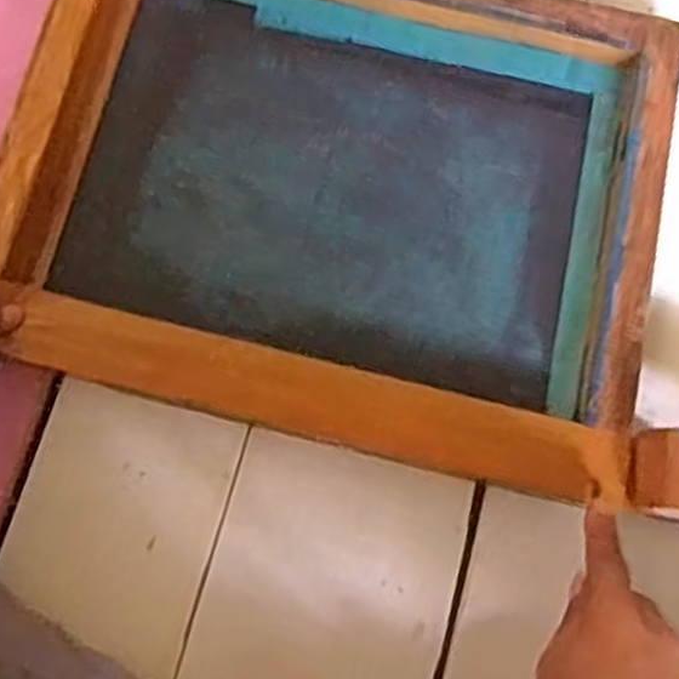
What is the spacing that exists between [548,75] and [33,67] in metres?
0.377

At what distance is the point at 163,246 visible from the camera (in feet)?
2.269

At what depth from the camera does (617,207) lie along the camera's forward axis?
27.07 inches

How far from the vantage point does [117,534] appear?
0.642 m

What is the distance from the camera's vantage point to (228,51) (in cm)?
70.6

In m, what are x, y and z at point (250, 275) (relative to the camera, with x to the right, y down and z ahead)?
(-0.065, -0.047, 0.697)

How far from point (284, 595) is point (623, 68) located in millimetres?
440

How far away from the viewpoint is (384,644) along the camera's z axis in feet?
2.104

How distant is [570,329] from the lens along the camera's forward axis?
0.686m

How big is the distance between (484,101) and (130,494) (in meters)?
0.377

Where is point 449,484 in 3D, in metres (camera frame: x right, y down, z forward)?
(0.072, 0.093, 0.653)

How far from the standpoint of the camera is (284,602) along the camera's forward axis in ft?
2.115

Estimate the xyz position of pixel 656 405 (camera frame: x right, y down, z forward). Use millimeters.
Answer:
(218, 43, 677)

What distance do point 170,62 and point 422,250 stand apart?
23.3cm

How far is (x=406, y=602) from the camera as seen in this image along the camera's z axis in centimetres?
64.6

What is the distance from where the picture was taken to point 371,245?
27.56 inches

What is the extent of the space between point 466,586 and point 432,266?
0.218 m

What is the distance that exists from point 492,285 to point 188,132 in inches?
9.78
